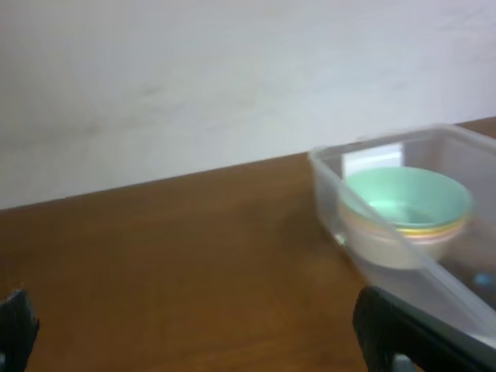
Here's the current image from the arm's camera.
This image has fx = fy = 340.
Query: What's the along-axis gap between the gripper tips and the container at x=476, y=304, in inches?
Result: That'd be 3.2 inches.
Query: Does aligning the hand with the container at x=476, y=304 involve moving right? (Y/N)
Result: Y
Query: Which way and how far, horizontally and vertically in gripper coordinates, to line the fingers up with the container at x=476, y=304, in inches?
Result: Move 6.7 inches to the right and 3.2 inches down.
